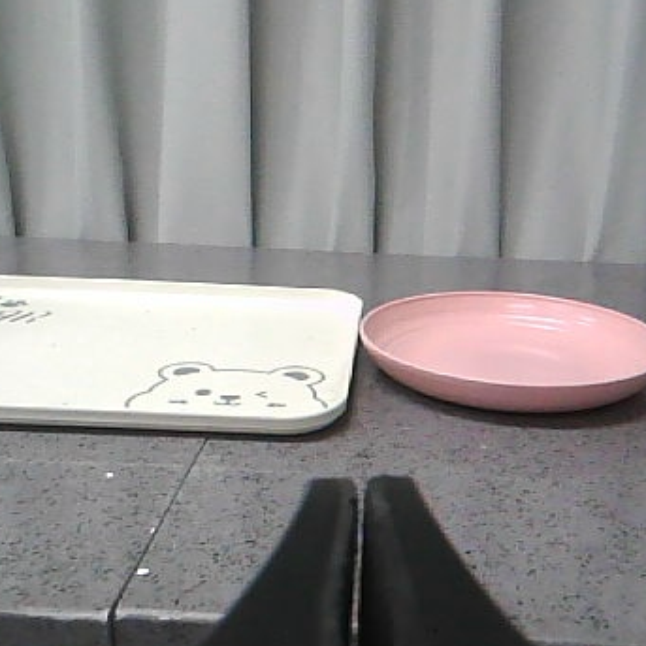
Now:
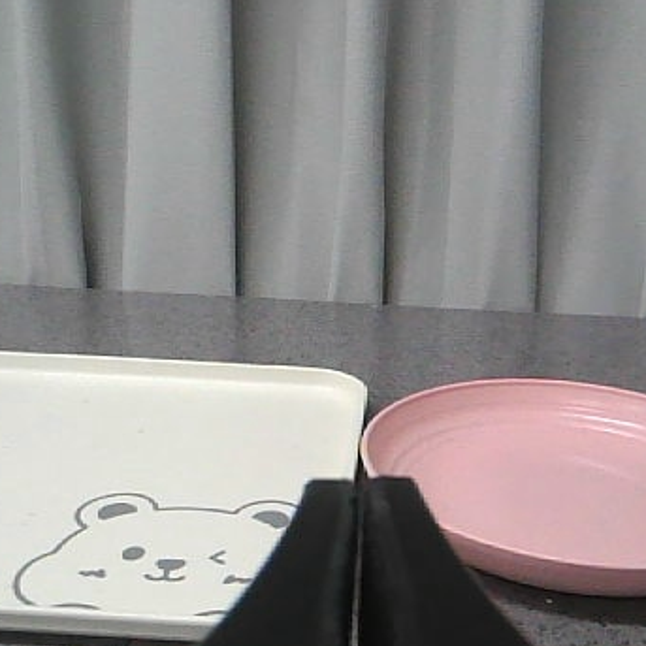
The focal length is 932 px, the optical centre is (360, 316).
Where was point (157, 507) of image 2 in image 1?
[214, 369]
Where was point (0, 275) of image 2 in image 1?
[56, 231]
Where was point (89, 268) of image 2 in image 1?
[130, 225]
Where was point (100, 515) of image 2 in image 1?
[175, 373]
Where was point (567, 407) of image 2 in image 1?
[513, 311]
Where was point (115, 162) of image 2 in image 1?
[152, 138]
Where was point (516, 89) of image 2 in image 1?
[481, 75]
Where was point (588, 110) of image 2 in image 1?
[540, 92]
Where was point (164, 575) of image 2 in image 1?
[227, 402]
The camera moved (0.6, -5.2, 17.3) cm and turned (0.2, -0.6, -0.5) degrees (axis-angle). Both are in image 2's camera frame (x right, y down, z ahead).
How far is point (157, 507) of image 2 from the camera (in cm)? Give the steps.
In image 1: (214, 369)
Lens distortion: small
Corrected for the turn = (214, 369) rotated by (-0.2, 0.6, 0.5) degrees = (223, 371)
Shift in y = 371 - 507 = -136 px
Pixels from centre = 371 - 316 = 55 px
Depth = (focal length * move down - pixels from centre * move ahead) / shift = (932 * (-5.2) - 55 * 17.3) / (-136) = (-4846.4 - 951.5) / (-136) = -5797.9 / (-136) = 42.6 cm
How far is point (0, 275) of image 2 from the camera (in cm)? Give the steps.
In image 1: (56, 231)
Lens distortion: small
Corrected for the turn = (56, 231) rotated by (-0.2, 0.6, 0.5) degrees = (68, 232)
Shift in x = 68 - 0 = 68 px
Pixels from centre = 68 - 360 = -292 px
Depth = (focal length * move right - pixels from centre * move ahead) / shift = (932 * 0.6 - (-292) * 17.3) / 68 = (559.2 - (-5051.6)) / 68 = 5610.8 / 68 = 82.5 cm
